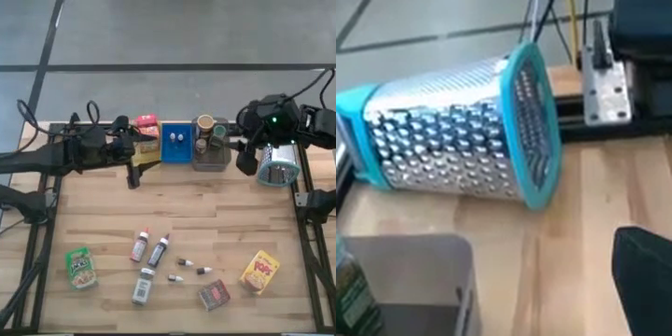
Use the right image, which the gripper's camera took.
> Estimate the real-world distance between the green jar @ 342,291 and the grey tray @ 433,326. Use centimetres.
9.4 cm
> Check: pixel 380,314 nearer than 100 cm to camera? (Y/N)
Y
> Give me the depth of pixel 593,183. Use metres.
0.606 m
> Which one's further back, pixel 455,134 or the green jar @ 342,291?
pixel 455,134
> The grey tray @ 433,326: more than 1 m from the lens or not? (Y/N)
N
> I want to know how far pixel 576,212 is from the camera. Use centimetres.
57.4 cm
